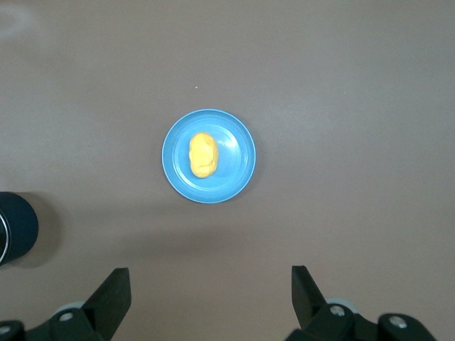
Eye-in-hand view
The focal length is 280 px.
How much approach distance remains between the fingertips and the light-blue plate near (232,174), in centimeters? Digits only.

43.0

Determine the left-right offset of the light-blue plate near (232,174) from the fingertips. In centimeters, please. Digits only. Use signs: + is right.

2.3

